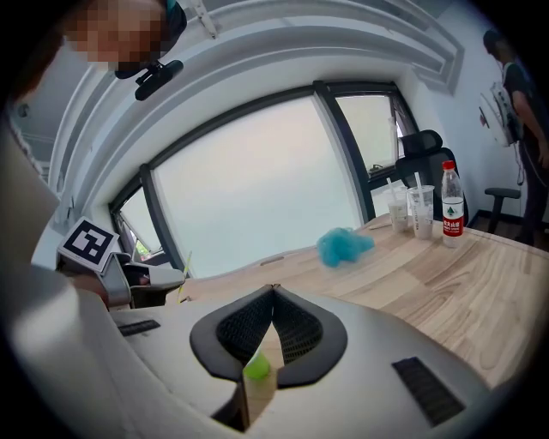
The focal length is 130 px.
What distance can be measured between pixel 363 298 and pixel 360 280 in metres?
0.059

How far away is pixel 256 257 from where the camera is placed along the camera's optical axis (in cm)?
99.1

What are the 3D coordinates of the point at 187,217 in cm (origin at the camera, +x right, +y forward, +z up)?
(-73.1, 96.5, 2.2)

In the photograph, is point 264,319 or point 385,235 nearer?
point 264,319

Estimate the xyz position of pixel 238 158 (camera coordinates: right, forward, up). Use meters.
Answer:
(-0.265, 0.882, 0.454)

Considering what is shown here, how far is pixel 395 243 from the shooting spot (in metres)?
0.333

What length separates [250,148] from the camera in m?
0.870

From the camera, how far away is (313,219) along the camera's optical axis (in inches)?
36.81

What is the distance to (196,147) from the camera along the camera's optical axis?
87.3 cm

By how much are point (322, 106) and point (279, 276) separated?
1168 mm

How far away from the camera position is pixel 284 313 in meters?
0.087

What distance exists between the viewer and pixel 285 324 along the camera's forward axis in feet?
0.280

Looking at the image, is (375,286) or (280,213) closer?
(375,286)

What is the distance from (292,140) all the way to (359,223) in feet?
2.713

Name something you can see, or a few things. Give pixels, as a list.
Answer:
- bottle (453, 209)

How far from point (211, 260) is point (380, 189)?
1.528m

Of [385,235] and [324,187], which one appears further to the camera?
[324,187]

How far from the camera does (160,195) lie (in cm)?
94.3
